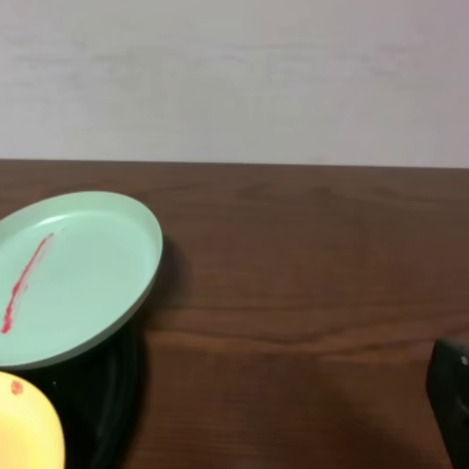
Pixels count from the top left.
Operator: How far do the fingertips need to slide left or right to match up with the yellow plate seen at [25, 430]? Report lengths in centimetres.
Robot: 9.7 centimetres left
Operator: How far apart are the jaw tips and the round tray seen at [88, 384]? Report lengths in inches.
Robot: 8.8 inches
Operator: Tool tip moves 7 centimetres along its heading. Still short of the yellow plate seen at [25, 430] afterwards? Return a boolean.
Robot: true
